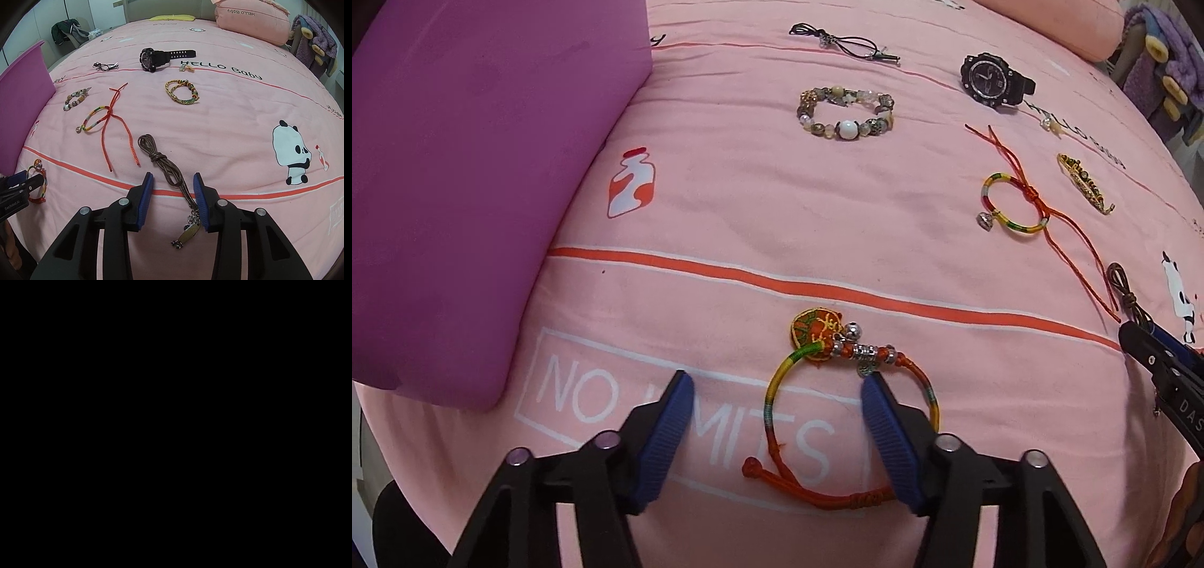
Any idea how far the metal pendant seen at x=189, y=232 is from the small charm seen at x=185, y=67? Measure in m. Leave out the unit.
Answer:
0.275
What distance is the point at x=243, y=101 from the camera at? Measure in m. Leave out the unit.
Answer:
0.181
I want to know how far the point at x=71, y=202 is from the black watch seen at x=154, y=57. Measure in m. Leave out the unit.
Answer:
0.275
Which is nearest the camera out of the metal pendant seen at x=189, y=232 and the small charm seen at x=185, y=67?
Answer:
metal pendant
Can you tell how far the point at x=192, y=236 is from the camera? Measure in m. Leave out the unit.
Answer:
0.090
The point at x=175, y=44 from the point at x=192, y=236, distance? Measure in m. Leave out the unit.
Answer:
0.486
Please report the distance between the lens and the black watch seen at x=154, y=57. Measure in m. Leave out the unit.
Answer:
0.217
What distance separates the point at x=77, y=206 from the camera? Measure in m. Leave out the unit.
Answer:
0.103
